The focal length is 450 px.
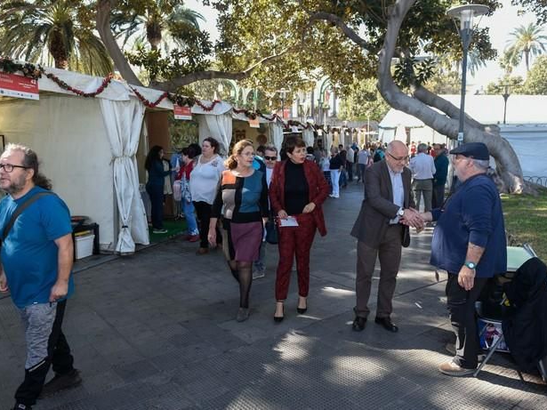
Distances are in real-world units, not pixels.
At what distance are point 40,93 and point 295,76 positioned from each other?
47.2 ft

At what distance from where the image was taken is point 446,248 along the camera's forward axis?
3473 millimetres

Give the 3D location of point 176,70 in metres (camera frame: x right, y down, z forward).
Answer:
(-2.90, -4.02, 13.51)

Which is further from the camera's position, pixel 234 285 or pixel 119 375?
pixel 234 285

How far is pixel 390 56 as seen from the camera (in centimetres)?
1169

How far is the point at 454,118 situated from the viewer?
13.8 m

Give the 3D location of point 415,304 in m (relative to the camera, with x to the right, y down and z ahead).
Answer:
(1.59, 1.11, 5.11)

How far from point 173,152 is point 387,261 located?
8043 mm

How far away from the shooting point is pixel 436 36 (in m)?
12.9

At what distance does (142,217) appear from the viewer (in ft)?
25.2

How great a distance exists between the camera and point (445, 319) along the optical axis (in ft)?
15.3

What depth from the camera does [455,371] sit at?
11.6ft

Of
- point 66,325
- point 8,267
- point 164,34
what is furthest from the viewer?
point 164,34

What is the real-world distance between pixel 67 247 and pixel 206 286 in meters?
3.13

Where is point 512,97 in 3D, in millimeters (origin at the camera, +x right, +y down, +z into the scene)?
(13162, -5927, 25403)

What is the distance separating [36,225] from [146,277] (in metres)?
3.57

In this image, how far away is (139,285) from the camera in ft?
19.1

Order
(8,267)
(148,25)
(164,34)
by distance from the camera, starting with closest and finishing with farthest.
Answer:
(8,267) → (148,25) → (164,34)

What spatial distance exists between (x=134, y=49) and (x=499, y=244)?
19979mm

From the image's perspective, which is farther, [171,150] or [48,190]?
[171,150]

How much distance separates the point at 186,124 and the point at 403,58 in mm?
6627

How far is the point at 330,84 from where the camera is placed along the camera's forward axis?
775 inches

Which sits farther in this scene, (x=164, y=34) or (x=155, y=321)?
(x=164, y=34)
